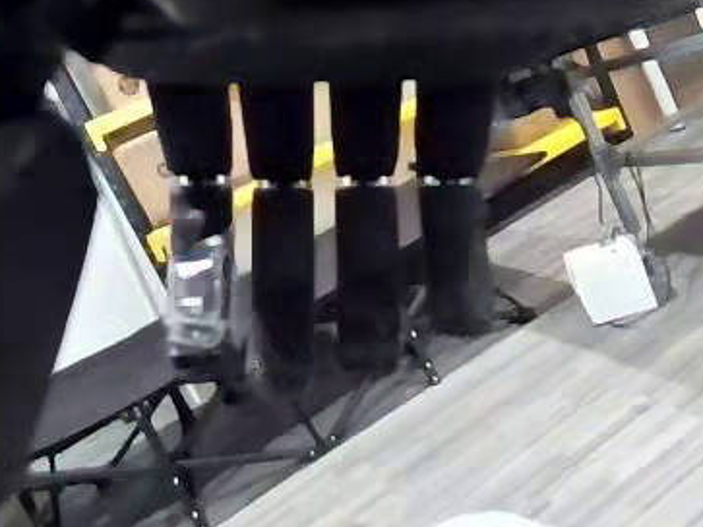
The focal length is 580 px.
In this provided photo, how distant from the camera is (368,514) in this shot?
1.214 meters

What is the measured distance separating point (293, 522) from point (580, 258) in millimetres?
883

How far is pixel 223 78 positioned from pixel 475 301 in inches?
3.04

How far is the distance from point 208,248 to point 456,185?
5.0 cm

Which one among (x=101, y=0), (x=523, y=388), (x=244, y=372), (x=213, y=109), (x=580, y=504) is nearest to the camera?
(x=101, y=0)

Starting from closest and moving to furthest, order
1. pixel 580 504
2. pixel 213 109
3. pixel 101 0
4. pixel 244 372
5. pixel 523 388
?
1. pixel 101 0
2. pixel 213 109
3. pixel 244 372
4. pixel 580 504
5. pixel 523 388

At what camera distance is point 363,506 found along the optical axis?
1235 mm

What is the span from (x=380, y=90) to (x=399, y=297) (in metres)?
0.048

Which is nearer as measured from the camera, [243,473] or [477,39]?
[477,39]

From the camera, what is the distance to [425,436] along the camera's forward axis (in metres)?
1.345

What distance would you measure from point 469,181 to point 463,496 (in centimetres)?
113.9

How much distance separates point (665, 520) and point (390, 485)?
479 millimetres

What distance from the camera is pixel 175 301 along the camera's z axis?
0.368ft

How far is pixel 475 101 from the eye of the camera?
102 millimetres

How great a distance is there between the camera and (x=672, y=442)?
107.4cm

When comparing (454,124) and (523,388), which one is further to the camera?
(523,388)

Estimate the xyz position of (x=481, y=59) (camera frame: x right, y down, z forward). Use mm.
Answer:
(15, -24, 70)

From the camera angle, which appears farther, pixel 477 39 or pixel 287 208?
pixel 287 208

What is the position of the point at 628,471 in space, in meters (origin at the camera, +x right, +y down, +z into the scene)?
(0.434, 0.328, 1.063)

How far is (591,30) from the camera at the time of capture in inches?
2.63

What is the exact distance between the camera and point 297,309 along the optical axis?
0.424ft

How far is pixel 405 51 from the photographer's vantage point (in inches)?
2.65

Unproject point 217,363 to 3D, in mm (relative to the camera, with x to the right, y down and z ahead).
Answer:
(-27, 20, 119)
